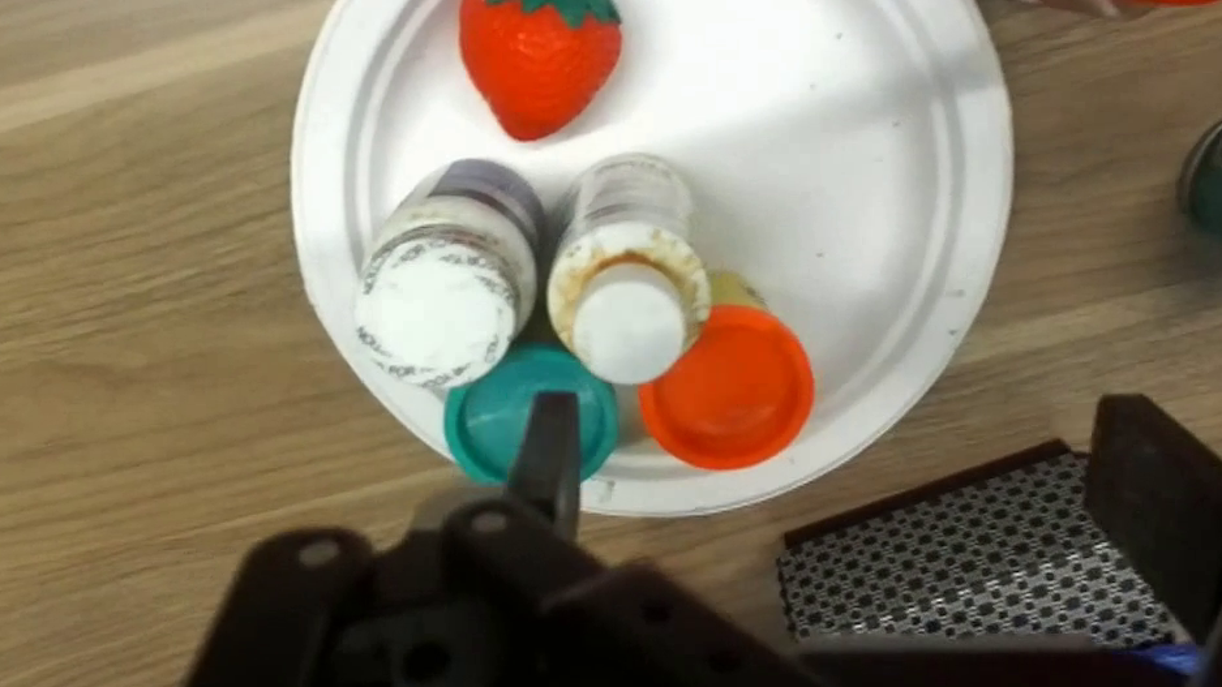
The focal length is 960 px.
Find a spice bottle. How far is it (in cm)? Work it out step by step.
Location: (627, 278)
Endpoints: (548, 285), (698, 256)
Apparent size = √((698 − 548)² + (285 − 256)²) = 153 px
Physical size ≈ 3.7 cm
Depth = focal length × physical size ÷ apparent size = 960 × 3.7 ÷ 153 = 23.2 cm
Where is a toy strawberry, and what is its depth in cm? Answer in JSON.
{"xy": [540, 17], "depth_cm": 24.8}
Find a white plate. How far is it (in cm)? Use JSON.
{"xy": [806, 78], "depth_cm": 29.5}
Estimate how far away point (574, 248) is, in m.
0.23
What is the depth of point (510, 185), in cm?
28.0
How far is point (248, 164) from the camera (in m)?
0.30
